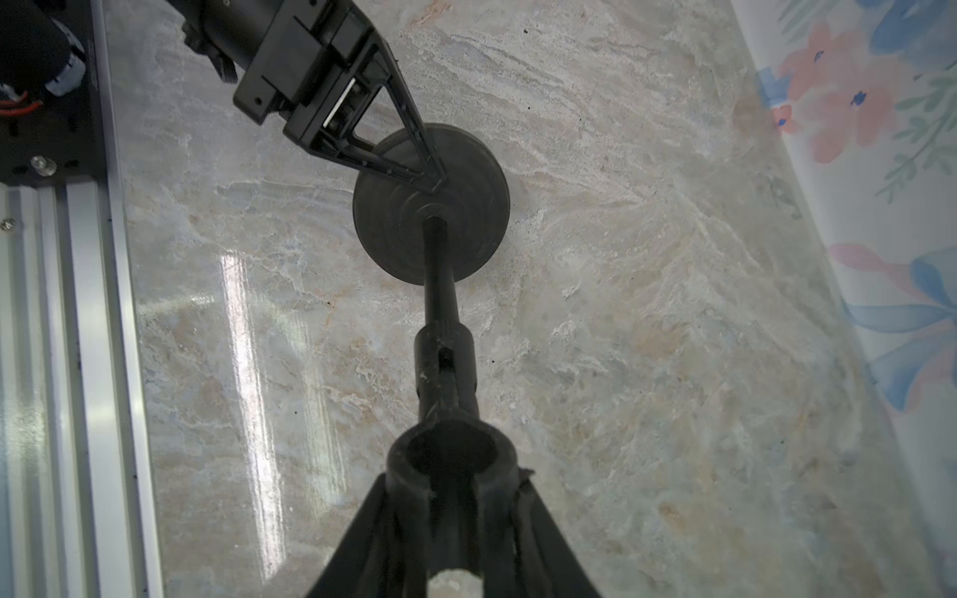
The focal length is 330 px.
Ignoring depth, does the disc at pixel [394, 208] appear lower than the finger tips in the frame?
No.
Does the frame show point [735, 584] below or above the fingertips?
In the frame, point [735, 584] is below the fingertips.
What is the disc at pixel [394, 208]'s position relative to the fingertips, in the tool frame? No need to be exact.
Head 44 mm left, 39 mm up and 161 mm forward.
